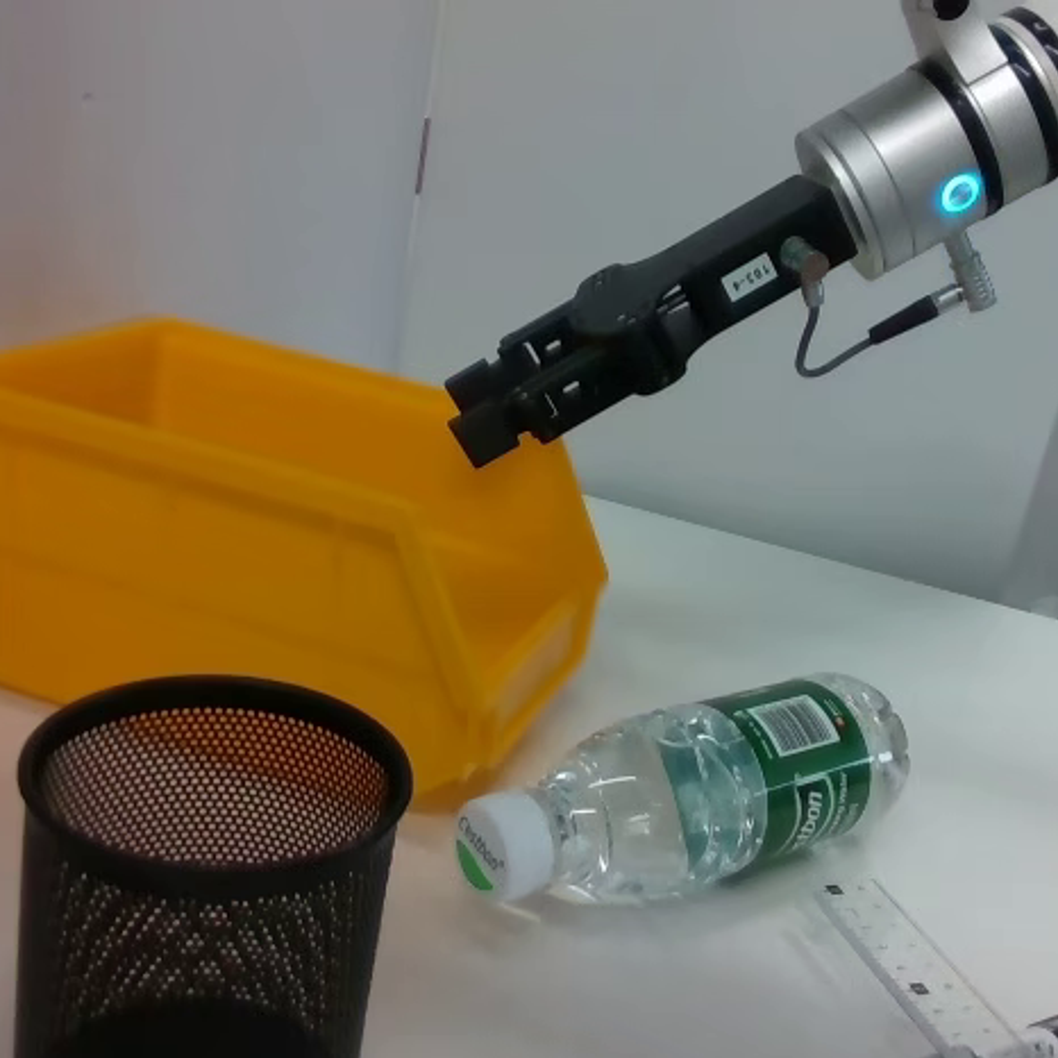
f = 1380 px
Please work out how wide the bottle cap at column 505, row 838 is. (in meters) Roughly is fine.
0.03
